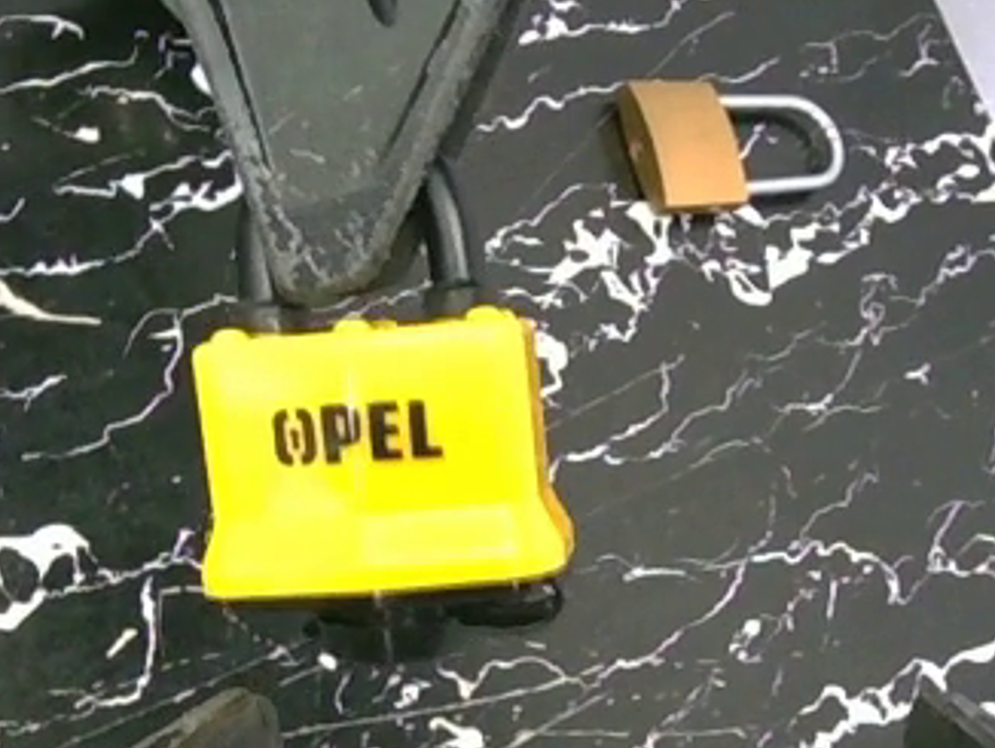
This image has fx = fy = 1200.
Would the lens need a shorter focus distance for the yellow padlock @ (x=379, y=465) than for the brass padlock @ (x=676, y=126)?
=> yes
Would the brass padlock @ (x=676, y=126) appear on the left or right if this photo were shown unmirrored?
=> right
An arrow in the image starts at the yellow padlock @ (x=379, y=465) and ends at the brass padlock @ (x=676, y=126). Ignoring vertical movement, which way does it point, right or left?
=> right
Which of the yellow padlock @ (x=379, y=465) or the brass padlock @ (x=676, y=126) would a ball rolled straight from the camera at constant speed take longer to hit, if aimed at each in turn?
=> the brass padlock
